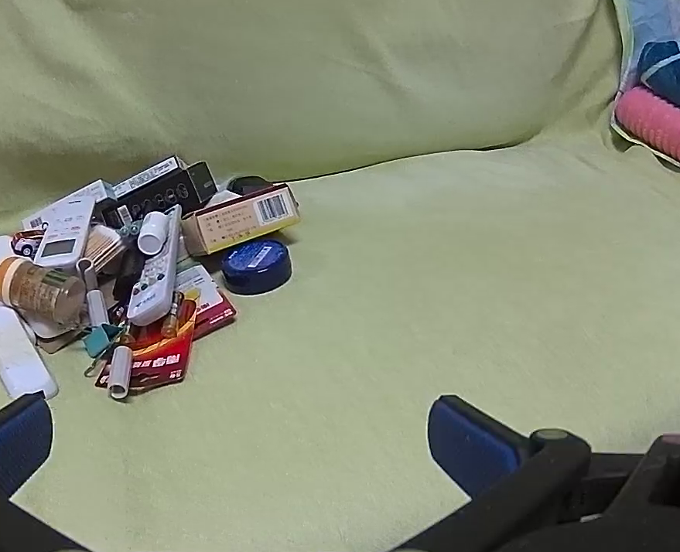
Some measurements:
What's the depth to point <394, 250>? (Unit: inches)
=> 24 inches.
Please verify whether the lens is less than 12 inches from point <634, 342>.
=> No.
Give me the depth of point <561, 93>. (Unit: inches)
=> 39 inches.
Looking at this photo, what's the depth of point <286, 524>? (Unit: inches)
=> 13 inches.
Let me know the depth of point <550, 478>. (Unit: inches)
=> 3 inches.
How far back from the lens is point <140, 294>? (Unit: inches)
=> 19 inches.
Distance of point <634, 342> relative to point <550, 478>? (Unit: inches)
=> 17 inches.
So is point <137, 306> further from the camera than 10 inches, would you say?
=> Yes.
